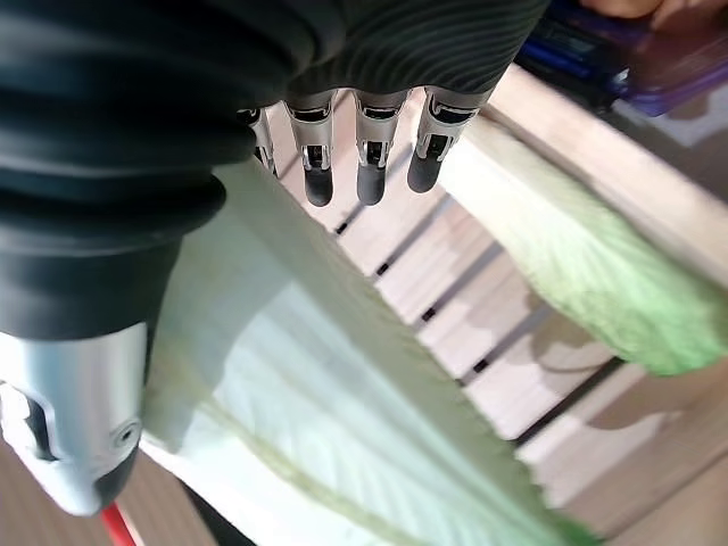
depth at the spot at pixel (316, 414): 9.3 centimeters
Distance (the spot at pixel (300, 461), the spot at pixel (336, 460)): 0.9 centimeters
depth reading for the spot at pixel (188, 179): 5.8 centimeters
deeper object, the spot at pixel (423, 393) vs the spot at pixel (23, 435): the spot at pixel (423, 393)
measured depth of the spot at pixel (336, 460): 9.4 centimeters
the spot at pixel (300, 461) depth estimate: 9.3 centimeters
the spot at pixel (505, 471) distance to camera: 9.9 centimeters
